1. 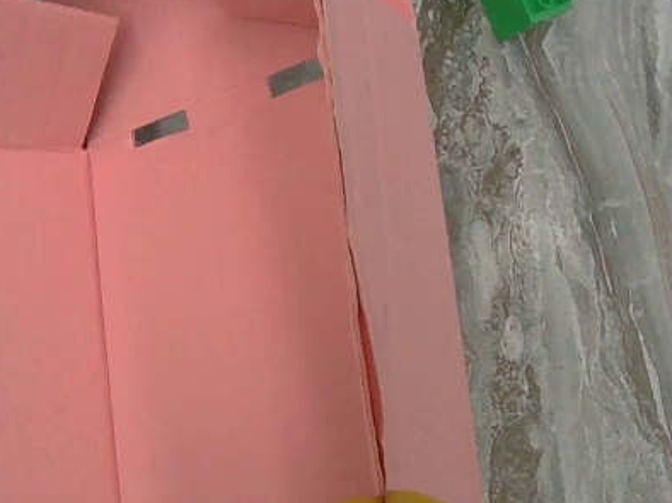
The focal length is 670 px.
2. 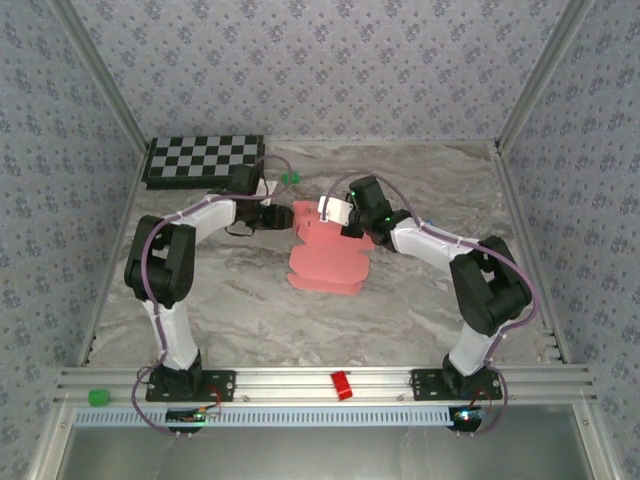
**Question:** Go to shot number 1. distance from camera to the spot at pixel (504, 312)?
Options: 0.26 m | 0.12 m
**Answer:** 0.26 m

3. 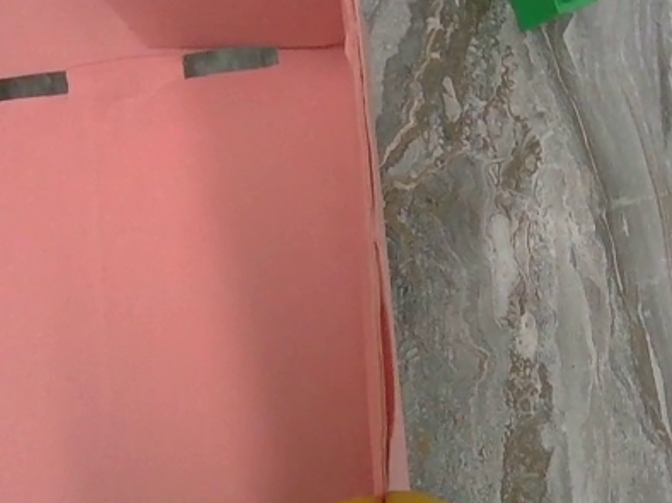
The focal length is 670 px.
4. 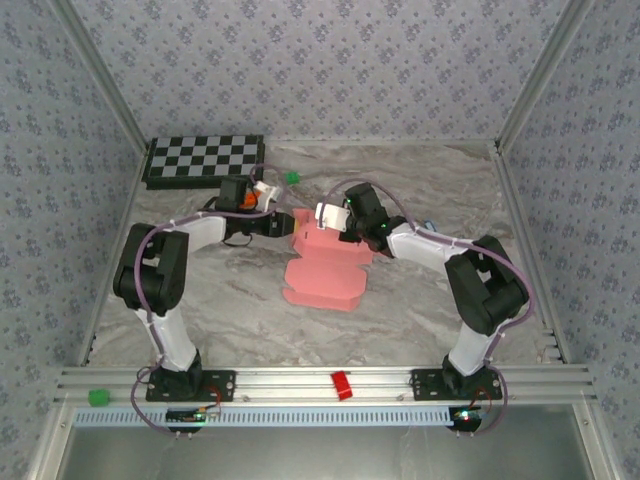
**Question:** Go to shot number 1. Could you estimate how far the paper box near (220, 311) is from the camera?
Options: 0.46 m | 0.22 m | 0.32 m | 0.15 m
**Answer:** 0.15 m

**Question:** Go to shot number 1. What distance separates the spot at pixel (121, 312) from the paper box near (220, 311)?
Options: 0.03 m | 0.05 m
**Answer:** 0.03 m

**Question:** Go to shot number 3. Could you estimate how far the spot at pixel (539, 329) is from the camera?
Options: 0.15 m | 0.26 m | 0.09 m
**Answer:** 0.26 m

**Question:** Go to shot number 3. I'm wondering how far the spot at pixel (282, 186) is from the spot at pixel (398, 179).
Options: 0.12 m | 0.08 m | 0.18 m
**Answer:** 0.08 m

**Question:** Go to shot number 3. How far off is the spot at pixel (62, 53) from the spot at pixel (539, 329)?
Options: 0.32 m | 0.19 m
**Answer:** 0.19 m

